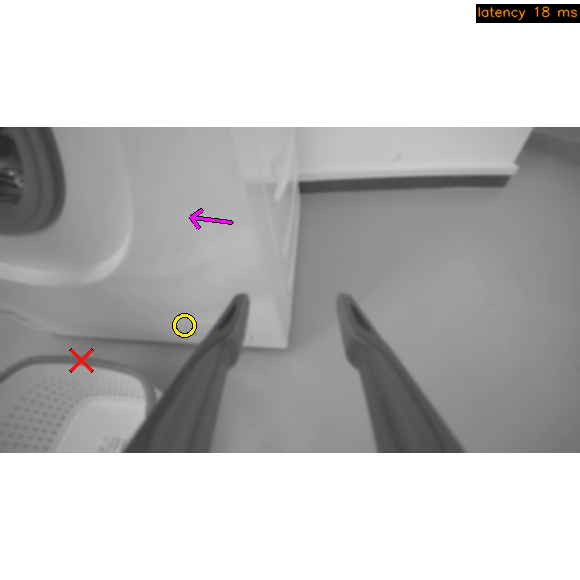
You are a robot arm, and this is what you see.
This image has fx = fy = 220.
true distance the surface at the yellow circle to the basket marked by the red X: 14.8 cm
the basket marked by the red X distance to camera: 31.5 cm
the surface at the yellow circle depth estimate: 37.7 cm
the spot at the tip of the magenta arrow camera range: 18.9 cm
